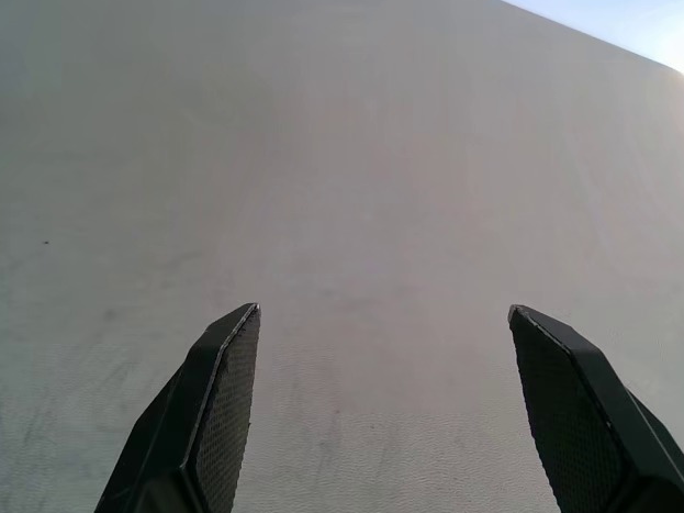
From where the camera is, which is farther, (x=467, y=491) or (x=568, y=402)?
(x=467, y=491)

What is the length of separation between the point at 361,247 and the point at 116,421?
0.129 m

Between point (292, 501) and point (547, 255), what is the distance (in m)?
0.187

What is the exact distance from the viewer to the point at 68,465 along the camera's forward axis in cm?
12.9

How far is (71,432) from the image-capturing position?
13.5cm

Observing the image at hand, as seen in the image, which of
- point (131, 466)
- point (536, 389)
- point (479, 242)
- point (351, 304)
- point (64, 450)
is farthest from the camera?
point (479, 242)

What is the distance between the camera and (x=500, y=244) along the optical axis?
243 millimetres

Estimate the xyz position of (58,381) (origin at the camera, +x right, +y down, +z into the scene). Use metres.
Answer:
(-0.096, 0.042, 0.145)

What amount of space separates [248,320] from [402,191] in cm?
17.6

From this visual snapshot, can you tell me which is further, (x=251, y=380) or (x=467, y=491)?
(x=467, y=491)

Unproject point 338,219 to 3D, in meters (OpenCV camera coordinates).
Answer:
(-0.002, -0.020, 0.230)

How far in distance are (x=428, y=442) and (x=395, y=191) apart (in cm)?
14.5

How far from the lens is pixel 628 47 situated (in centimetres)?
51.5

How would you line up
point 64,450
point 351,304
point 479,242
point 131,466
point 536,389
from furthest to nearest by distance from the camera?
point 479,242 > point 351,304 > point 64,450 > point 536,389 > point 131,466

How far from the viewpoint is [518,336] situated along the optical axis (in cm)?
10.2

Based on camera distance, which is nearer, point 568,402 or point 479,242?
point 568,402

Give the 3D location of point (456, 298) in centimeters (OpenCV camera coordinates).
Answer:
(5.4, 2.0, 20.8)

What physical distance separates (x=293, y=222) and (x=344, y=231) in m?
0.026

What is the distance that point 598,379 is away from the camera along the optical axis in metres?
0.075

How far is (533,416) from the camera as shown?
9.4 centimetres

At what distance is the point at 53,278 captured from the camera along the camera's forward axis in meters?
0.171

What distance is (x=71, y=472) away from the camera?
12.7 centimetres
